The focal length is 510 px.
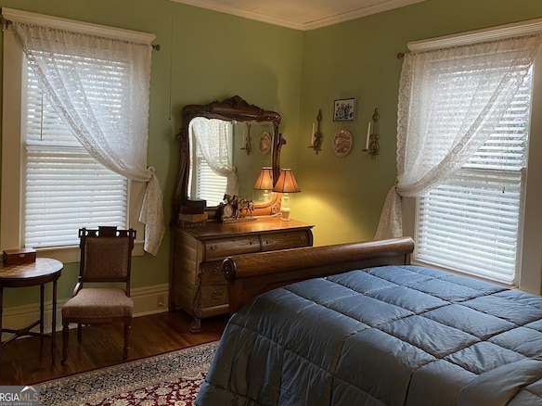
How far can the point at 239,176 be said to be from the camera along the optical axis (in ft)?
15.4

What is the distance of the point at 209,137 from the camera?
448 centimetres

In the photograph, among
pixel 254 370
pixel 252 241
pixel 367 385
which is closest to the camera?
pixel 367 385

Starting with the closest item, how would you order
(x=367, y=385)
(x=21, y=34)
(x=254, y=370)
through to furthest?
(x=367, y=385) < (x=254, y=370) < (x=21, y=34)

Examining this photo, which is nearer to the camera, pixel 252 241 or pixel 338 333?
pixel 338 333

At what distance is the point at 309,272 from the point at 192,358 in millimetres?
1181

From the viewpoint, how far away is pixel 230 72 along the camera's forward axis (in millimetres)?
4617

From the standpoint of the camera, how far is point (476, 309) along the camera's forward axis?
8.10 ft

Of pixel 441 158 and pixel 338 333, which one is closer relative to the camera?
pixel 338 333

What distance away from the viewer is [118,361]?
137 inches

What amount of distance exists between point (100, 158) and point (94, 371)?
1.56m

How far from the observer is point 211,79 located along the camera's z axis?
14.8ft

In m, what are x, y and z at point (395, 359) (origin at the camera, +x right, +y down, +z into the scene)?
(0.47, 0.58, 1.91)

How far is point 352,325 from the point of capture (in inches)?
86.3

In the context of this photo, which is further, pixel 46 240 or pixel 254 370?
pixel 46 240

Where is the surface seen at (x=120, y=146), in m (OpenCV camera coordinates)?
(-1.17, -0.44, 3.99)

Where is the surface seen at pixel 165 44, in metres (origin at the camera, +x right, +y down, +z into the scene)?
(-0.87, -1.31, 4.22)

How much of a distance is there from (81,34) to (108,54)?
0.23 meters

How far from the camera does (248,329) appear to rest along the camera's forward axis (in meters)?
2.55

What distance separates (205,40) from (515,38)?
2.45 metres

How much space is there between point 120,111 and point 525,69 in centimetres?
290

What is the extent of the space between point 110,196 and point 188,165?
0.69 meters

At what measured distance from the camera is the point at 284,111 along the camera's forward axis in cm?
503
